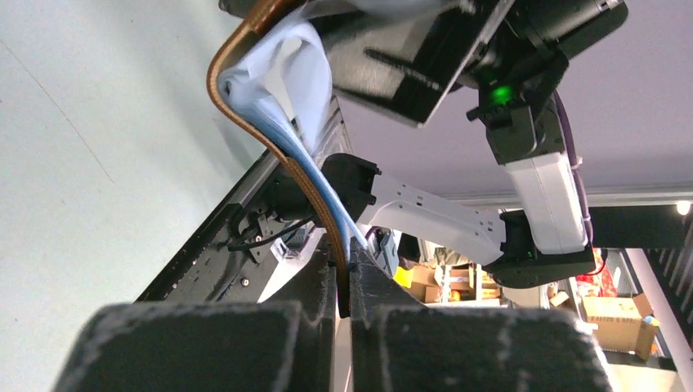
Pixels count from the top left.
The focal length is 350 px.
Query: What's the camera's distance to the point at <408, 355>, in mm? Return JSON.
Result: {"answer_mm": 31}
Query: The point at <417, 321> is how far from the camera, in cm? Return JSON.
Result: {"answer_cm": 3.3}
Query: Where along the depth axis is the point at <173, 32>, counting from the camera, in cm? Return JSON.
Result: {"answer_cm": 36.7}
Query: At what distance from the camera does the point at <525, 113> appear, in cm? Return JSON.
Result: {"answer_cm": 27.6}
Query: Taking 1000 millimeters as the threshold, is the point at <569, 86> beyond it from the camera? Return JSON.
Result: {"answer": false}
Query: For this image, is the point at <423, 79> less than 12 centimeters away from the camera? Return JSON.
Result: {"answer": false}
